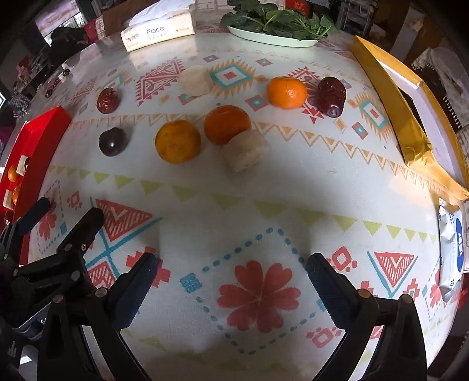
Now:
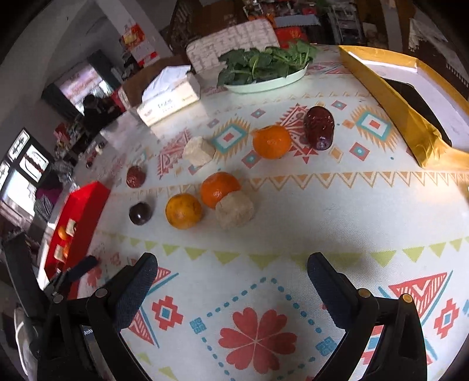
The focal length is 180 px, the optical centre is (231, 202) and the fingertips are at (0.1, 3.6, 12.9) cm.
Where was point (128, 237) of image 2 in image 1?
[92, 172]
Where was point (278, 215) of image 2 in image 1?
[286, 165]
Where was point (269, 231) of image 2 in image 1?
[277, 180]
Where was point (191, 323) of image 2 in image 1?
[182, 281]
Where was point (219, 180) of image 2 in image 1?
[234, 114]
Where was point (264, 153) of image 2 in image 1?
[275, 101]
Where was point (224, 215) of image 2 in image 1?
[237, 154]
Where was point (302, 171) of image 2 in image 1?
[309, 129]
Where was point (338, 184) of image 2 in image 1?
[341, 152]
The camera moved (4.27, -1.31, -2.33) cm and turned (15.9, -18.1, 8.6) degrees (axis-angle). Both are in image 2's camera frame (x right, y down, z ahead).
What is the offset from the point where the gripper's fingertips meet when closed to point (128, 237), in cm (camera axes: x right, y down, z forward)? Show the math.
Same point in image 1: (92, 172)
Lens distortion: too large to triangulate
Estimated depth ≈ 20.2 cm
Right of the camera ≈ -13.3 cm
Down from the camera ≈ 4.5 cm
Offset = (right, down, depth) − fingertips = (-13.3, 4.5, 20.2) − (0.1, 3.6, 12.9) = (-13.4, 0.9, 7.3) cm
Between the fingers? no
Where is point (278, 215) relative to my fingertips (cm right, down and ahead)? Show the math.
Same point in image 1: (286, 165)
Lens distortion: small
With the camera's turn undone = (286, 165) rotated by (-15.9, 18.1, -8.6) degrees = (351, 200)
Parallax in x = 351 − 278 = 73 px
Pixels from centre = 351 − 231 = 120 px
Depth = (focal length × move right − pixels from centre × move ahead) / parallax = (180 × 4.27 − 120 × (-2.33)) / 73 = (768.6 − (-279.6)) / 73 = 1048.2 / 73 = 14.4 cm
Right of the camera = (x − centre x) × depth / focal length = (278 − 231) × 14.4 / 180 = 3.8 cm
Down from the camera = (y − centre y) × depth / focal length = (215 − 202) × 14.4 / 180 = 1.0 cm
Offset = (right, down, depth) − fingertips = (3.8, 1.0, 14.4) − (0.1, 3.6, 12.9) = (3.7, -2.6, 1.5) cm
Between the fingers? no
